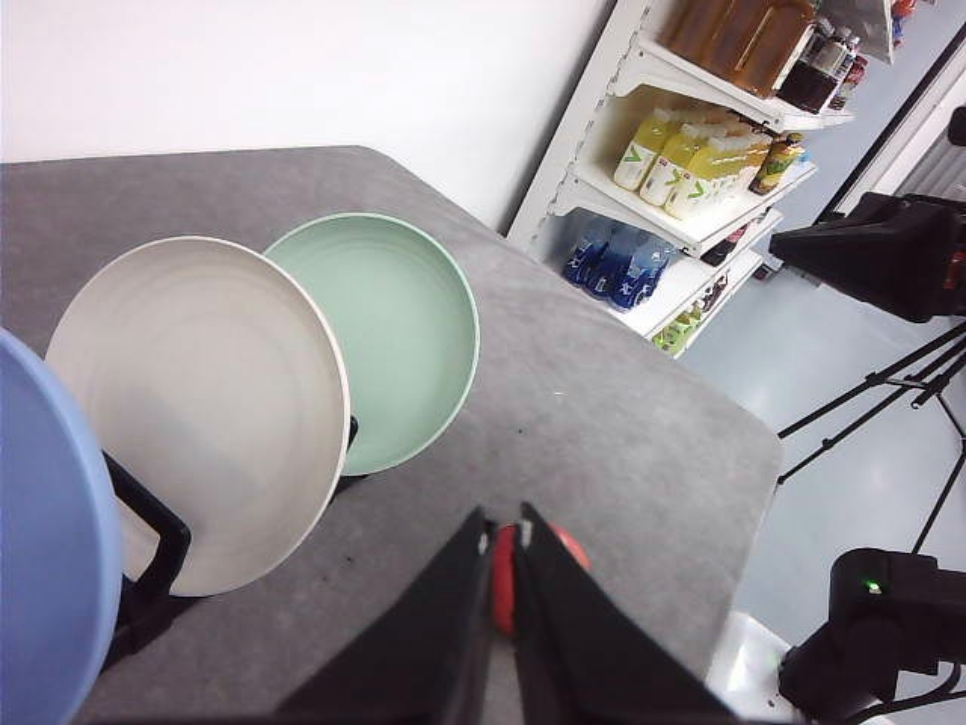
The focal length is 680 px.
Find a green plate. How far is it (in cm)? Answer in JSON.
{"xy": [394, 295], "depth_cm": 55.2}
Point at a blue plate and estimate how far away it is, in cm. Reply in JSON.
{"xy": [58, 520], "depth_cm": 27.0}
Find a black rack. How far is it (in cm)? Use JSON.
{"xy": [148, 607], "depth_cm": 38.2}
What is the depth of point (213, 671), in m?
0.394
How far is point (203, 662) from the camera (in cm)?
39.6
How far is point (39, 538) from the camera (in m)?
0.281
